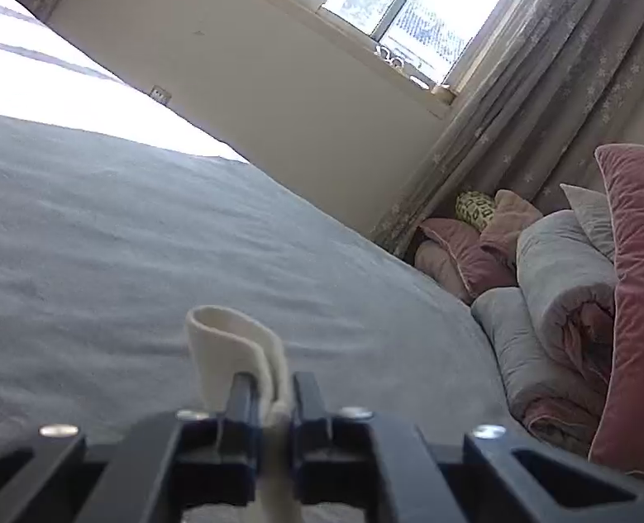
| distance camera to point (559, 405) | 906 millimetres |
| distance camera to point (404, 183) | 2458 millimetres |
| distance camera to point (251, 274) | 746 millimetres |
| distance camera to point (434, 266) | 2076 millimetres |
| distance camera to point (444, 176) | 2315 millimetres |
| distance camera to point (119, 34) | 2293 millimetres |
